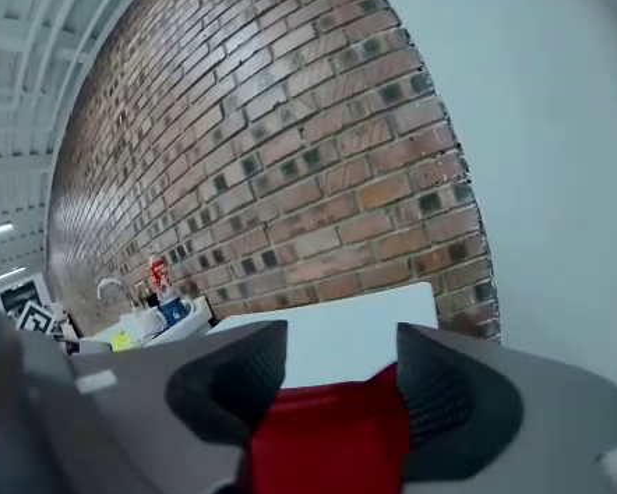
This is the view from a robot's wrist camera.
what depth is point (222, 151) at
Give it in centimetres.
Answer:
53.2
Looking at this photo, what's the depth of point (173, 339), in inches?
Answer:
22.9
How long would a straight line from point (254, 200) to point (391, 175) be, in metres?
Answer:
0.340
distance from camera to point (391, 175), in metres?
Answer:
0.394
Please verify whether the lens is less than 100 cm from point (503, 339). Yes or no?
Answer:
yes
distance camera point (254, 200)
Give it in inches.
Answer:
21.1
